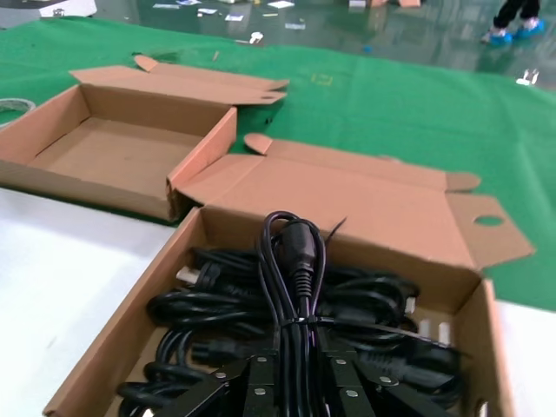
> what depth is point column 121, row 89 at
486 millimetres
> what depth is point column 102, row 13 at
3300 millimetres
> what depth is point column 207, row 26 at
3131 millimetres
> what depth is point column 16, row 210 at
367 millimetres
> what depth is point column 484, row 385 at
214 millimetres
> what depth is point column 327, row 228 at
302 millimetres
